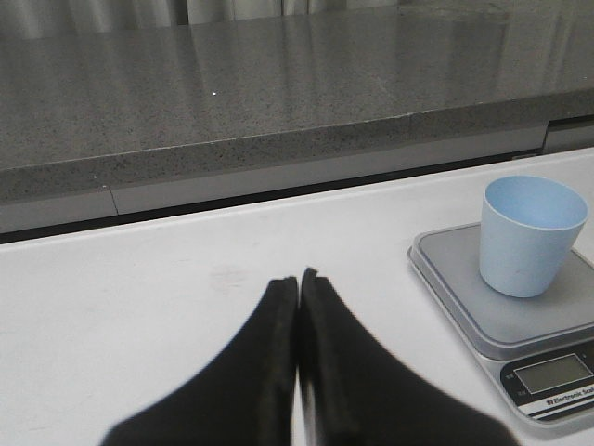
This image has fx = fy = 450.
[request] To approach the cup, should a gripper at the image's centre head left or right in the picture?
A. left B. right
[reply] B. right
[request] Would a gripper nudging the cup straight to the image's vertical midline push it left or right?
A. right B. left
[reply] B. left
